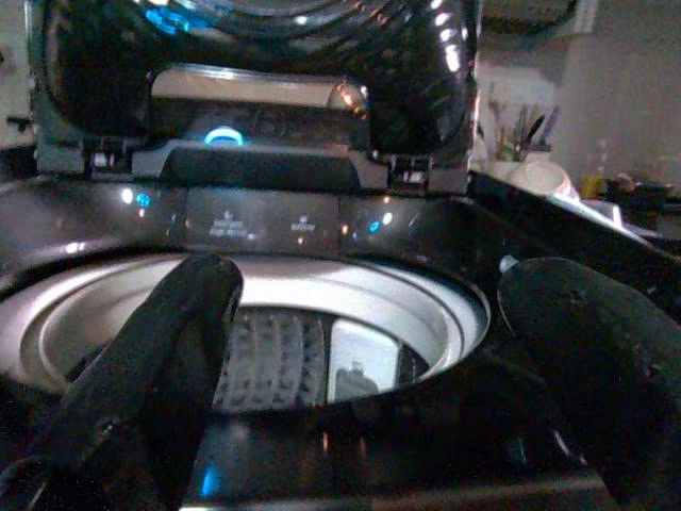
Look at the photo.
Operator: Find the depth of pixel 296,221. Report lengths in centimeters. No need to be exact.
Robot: 53 centimeters.
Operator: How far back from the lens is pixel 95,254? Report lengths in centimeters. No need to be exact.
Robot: 48 centimeters.
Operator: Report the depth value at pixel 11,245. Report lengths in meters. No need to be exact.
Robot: 0.42 meters.
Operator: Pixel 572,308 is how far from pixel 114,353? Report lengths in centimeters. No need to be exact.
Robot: 8 centimeters.
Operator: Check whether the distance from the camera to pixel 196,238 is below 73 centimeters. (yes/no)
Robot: Yes.
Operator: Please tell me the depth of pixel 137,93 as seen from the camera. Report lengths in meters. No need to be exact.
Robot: 0.47 meters.
